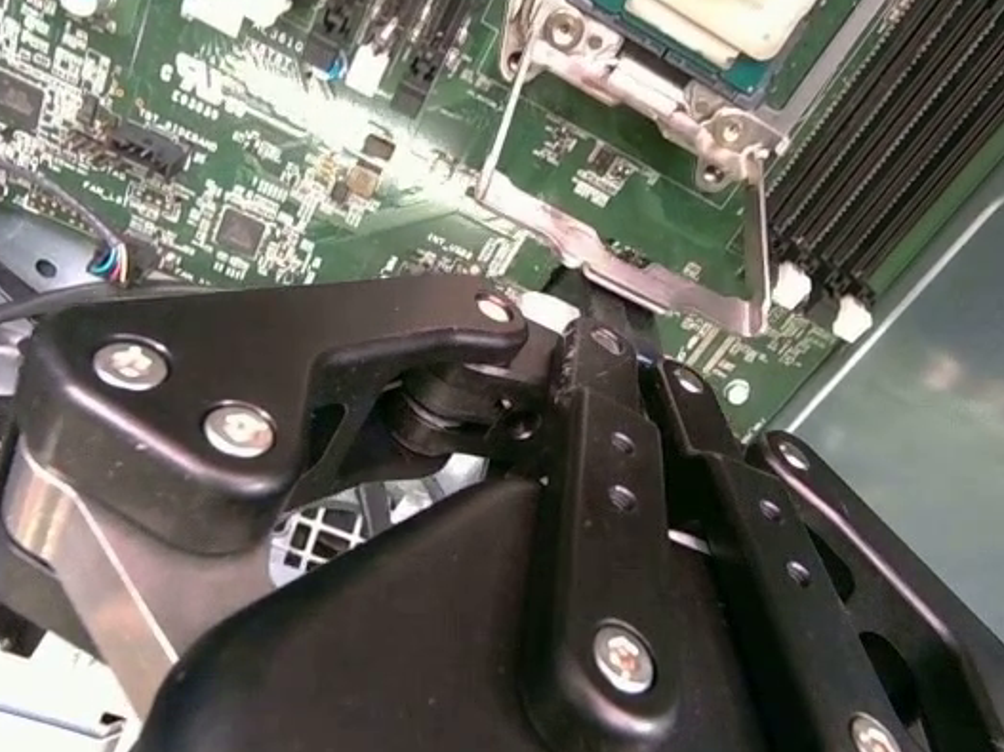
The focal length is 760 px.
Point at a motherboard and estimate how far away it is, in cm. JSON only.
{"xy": [277, 75], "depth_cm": 17.8}
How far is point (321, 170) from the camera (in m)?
0.190
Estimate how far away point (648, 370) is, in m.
0.131
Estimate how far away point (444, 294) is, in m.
0.112
